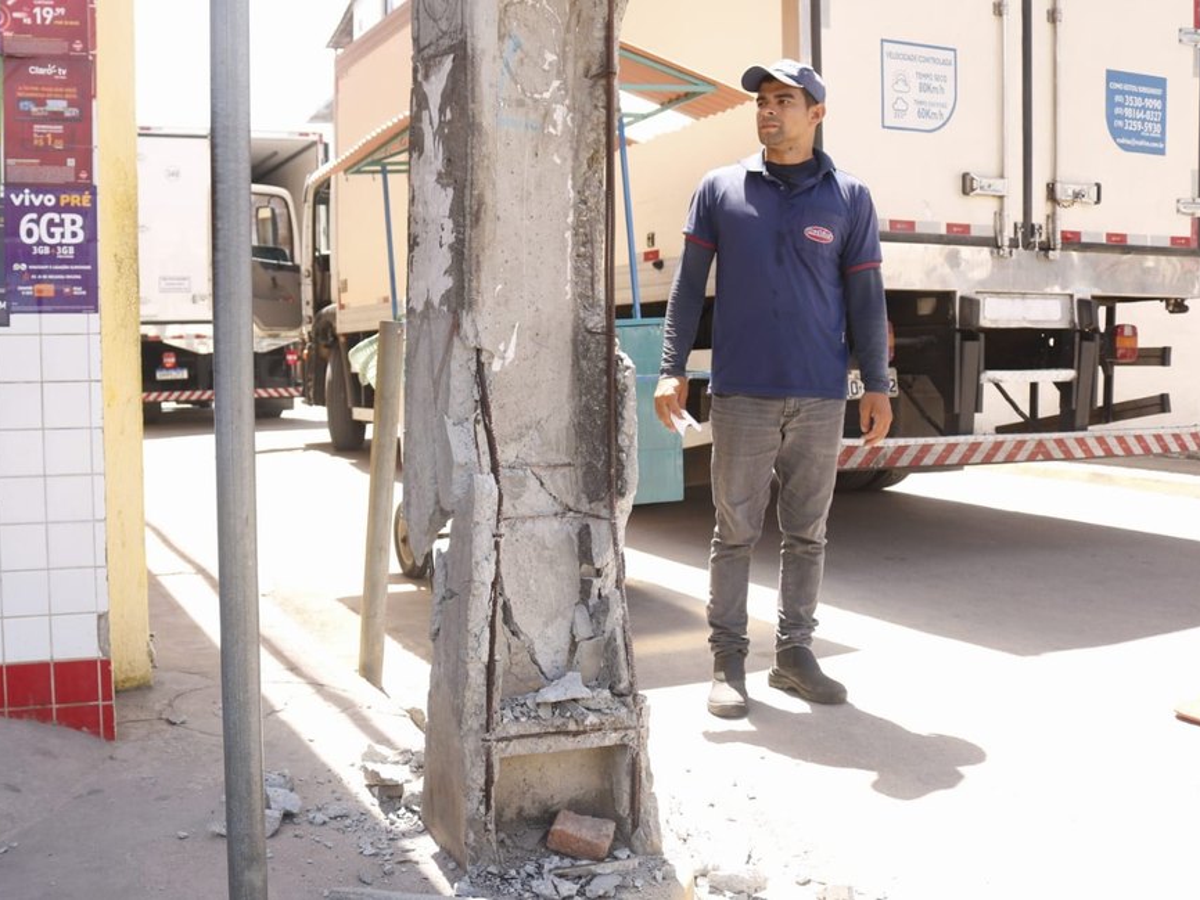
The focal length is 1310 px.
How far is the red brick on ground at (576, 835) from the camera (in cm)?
291.4
